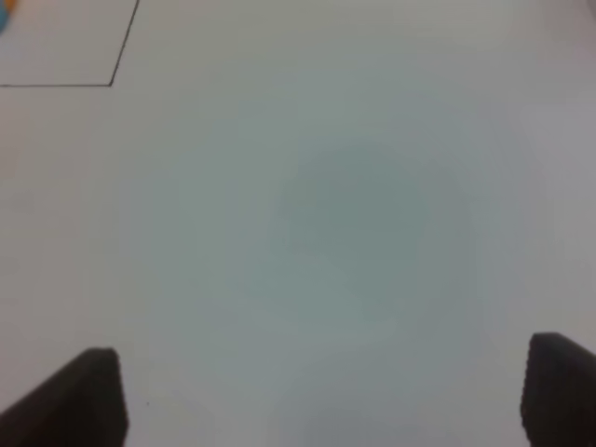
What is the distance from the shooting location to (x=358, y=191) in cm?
45.4

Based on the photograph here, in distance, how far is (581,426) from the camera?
9.8 cm

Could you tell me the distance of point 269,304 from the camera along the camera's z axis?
0.390 meters

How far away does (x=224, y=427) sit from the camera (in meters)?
0.338

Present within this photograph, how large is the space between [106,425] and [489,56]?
546mm

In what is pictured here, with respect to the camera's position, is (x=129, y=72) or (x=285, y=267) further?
(x=129, y=72)

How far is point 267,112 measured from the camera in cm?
50.8

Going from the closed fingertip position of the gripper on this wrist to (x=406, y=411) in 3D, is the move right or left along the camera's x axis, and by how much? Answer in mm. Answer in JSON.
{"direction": "right", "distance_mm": 62}

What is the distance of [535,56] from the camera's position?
565mm

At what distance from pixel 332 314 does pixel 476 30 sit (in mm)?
368

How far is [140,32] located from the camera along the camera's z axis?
1.888 feet

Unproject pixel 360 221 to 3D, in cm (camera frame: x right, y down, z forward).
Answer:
(4.7, -0.2, 43.5)

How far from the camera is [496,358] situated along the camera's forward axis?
0.369 metres

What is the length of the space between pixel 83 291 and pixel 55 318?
2.5 centimetres

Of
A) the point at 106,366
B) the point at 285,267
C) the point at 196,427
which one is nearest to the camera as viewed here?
the point at 106,366

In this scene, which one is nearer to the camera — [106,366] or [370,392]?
[106,366]

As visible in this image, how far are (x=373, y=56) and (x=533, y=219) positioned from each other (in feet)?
0.747

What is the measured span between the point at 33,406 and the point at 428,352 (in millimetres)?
311

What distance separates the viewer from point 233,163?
18.47 inches

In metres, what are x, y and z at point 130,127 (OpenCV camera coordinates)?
(-0.146, -0.084, 0.492)

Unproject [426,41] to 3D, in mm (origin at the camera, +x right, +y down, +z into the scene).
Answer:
(128, -185, 577)

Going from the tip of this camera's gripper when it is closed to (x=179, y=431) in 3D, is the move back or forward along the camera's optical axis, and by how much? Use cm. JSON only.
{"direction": "forward", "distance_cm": 21.6}

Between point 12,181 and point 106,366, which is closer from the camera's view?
point 106,366

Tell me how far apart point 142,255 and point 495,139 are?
12.21 inches

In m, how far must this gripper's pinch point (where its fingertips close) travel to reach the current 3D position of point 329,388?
0.246

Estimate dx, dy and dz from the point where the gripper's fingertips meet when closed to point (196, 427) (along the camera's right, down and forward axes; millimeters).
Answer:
(-63, 91, 218)

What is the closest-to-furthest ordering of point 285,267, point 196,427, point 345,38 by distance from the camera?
point 196,427 < point 285,267 < point 345,38
